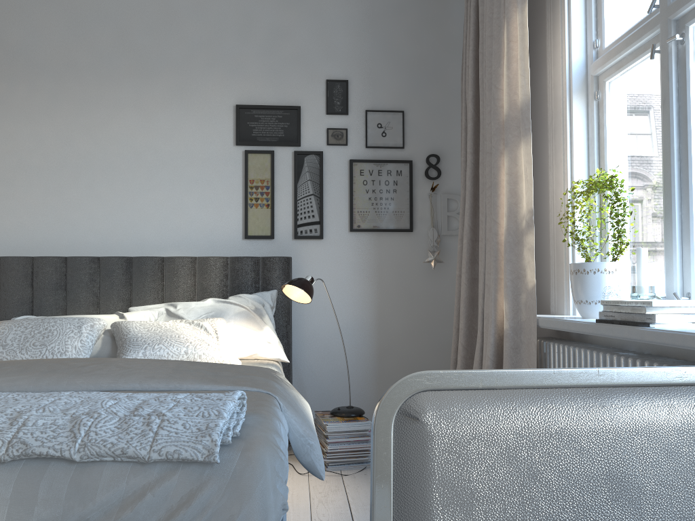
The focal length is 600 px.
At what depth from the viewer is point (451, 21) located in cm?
355

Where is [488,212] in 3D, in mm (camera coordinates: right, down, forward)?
(653, -273, 2791)

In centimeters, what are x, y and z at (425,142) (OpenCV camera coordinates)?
(46, -75, 351)

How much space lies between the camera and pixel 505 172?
2576 mm

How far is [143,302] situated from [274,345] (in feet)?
2.58

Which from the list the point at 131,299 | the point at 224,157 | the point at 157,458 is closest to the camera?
the point at 157,458

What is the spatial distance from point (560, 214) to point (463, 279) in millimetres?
608

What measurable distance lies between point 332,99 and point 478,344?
163cm

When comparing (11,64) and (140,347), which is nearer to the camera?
(140,347)

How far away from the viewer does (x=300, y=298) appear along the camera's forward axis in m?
2.90

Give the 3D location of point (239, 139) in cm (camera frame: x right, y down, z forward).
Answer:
(-61, -75, 340)

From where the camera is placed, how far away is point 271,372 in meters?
2.42

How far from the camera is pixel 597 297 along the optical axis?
220cm

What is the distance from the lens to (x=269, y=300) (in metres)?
3.15

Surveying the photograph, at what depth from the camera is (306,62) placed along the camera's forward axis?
136 inches

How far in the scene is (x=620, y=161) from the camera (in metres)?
2.39

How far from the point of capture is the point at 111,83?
3362 mm

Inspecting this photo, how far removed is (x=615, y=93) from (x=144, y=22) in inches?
99.1

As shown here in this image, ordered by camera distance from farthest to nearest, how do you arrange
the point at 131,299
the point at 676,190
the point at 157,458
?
the point at 131,299
the point at 676,190
the point at 157,458

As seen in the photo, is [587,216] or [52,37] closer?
[587,216]

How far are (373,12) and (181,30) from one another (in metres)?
1.11

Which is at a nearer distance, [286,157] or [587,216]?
[587,216]

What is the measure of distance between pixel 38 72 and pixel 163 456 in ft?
9.55
